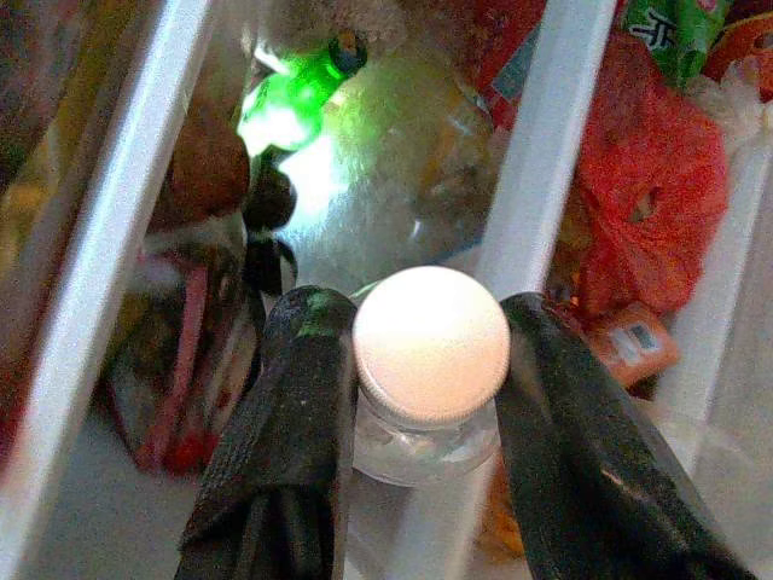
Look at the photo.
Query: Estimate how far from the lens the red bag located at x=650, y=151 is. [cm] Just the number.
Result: 31.7
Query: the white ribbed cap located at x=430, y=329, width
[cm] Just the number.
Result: 2.6
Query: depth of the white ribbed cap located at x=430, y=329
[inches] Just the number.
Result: 3.4
